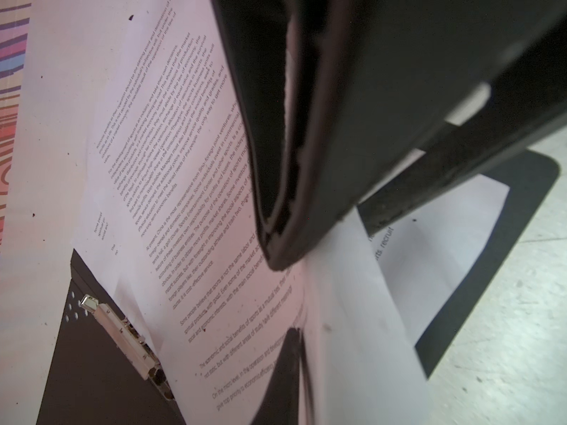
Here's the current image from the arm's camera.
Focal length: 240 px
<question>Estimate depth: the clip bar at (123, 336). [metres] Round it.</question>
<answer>0.18 metres</answer>
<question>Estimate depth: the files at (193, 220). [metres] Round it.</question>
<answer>0.18 metres</answer>
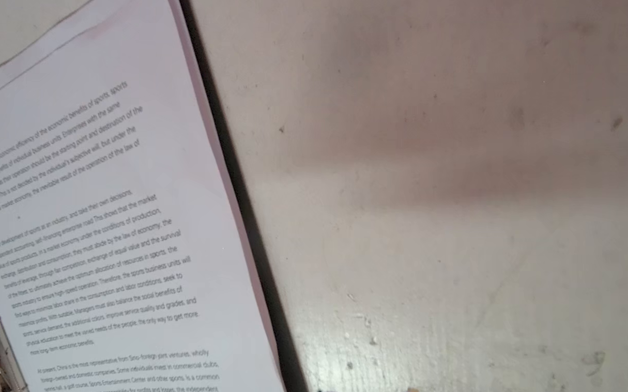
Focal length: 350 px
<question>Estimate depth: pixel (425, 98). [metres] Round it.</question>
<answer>0.14 metres</answer>
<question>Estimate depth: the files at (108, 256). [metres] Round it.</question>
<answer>0.18 metres</answer>
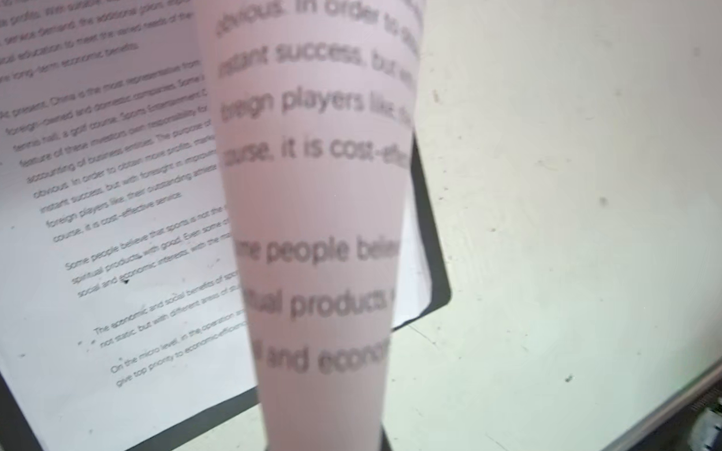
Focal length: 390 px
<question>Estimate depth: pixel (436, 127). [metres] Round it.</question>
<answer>0.22 metres</answer>
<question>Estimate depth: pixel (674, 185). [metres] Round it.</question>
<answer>0.31 metres</answer>
